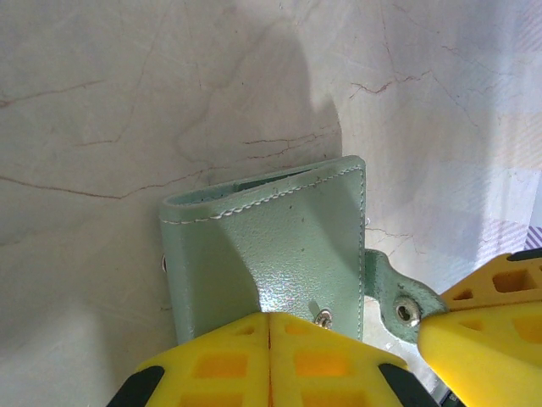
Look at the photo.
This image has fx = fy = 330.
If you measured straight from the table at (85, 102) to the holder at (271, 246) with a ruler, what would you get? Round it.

2 inches

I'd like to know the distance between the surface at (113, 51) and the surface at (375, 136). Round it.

4 inches

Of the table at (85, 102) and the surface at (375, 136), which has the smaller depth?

the table at (85, 102)

